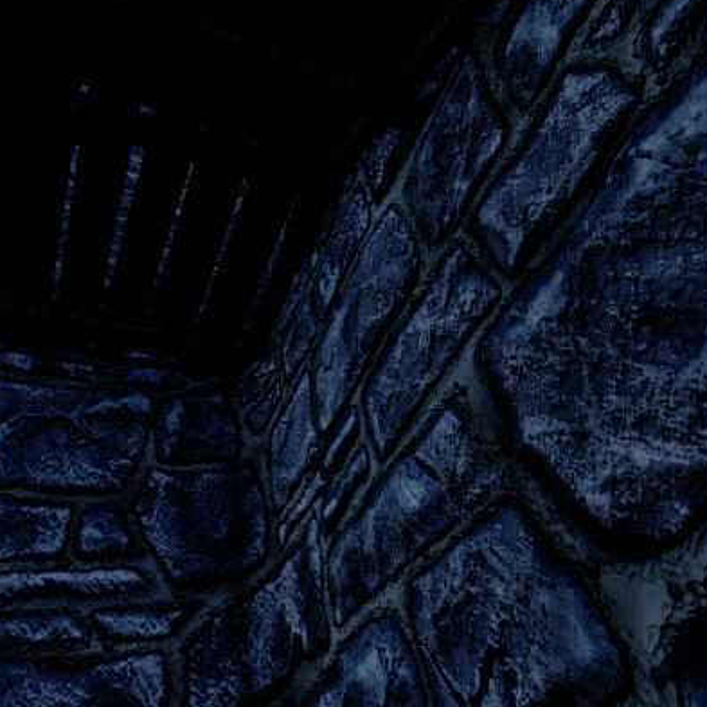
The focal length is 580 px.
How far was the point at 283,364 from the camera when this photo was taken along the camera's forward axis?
12.2ft

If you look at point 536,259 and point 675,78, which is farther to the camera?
point 536,259

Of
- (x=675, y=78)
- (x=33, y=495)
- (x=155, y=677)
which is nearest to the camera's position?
(x=675, y=78)

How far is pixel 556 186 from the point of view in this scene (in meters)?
1.63

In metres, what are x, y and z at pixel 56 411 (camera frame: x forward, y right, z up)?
(3.84, -1.88, -0.35)

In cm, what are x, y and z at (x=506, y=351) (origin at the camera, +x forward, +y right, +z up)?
(174, 47, 1)

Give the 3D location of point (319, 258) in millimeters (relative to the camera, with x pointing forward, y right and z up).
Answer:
(3420, -192, 578)

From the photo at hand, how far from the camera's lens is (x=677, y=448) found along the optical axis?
1189 millimetres

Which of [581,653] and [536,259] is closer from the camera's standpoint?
[581,653]

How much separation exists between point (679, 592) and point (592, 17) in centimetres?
153

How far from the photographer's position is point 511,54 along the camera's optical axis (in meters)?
1.92

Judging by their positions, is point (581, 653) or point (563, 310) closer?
point (581, 653)

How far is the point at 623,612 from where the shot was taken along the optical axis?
1262mm

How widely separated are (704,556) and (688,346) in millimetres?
421

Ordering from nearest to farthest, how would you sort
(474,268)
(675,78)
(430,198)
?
1. (675,78)
2. (474,268)
3. (430,198)

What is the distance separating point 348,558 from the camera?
2.50m

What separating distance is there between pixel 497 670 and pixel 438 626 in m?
0.29

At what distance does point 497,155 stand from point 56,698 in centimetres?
306

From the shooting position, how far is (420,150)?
8.03 ft

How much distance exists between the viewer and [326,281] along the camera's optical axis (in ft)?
10.7

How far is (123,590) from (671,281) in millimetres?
3141

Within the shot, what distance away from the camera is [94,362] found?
4213 millimetres

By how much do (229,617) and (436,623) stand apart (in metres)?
1.79
